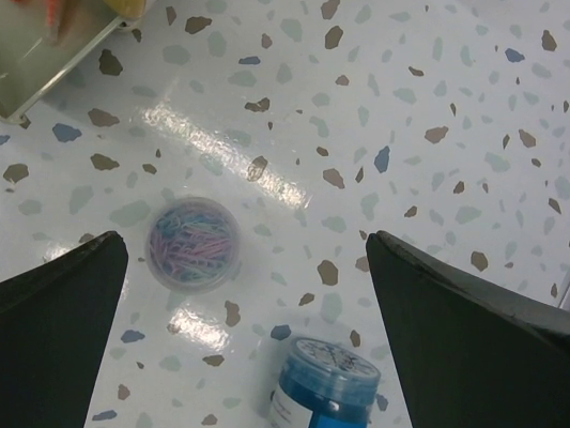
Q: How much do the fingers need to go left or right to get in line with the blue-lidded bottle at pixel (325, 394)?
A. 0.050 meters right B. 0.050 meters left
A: A.
